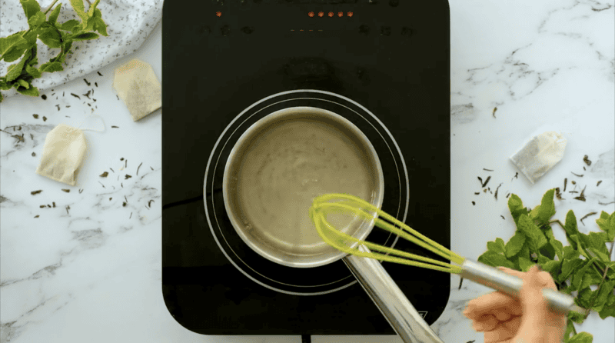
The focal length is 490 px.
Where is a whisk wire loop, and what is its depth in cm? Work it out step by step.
Position in the image: (363, 212)
Endpoints: (310, 208), (461, 269)
Apparent size = √((461 - 310)² + (269 - 208)²) = 163 px
Actual size ≈ 14.0 cm
Distance from the camera = focal length × actual size / apparent size = 490 × 14.0 / 163 = 42.1 cm
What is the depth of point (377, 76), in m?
0.554
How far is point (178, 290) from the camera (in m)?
0.551
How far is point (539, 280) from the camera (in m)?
0.365
